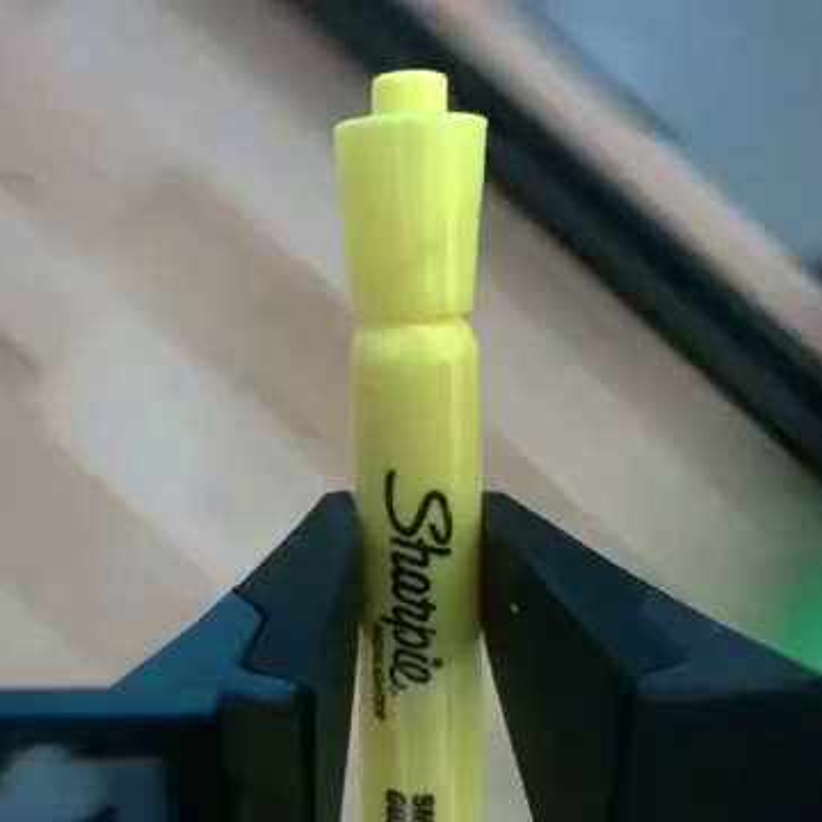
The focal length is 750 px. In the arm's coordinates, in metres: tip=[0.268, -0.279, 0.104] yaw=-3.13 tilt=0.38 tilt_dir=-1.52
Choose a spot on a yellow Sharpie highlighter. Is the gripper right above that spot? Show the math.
Yellow Sharpie highlighter: pixel (412, 343)
Where the gripper would land: (429, 531)
Gap right in the image: about -0.004 m
Gap up in the image: about 0.025 m
Image right, in the arm's axes = (cos(yaw), sin(yaw)) = (cos(-3.13), sin(-3.13)) = (-1.000, -0.012)
Image up, in the arm's axes = (-sin(yaw), cos(yaw)) = (0.012, -1.000)
Move = gap right * image right + gap up * image up = -0.004 * (-1.000, -0.012) + 0.025 * (0.012, -1.000) = (0.004, -0.025) m
Target = tip + move = (0.268, -0.279) + (0.004, -0.025) = (0.272, -0.304) m
Distance to move = sqrt(0.004^2 + (-0.025)^2) = 0.025 m
Lined up (within 0.02 m)? 0.025 >= 0.02, so no
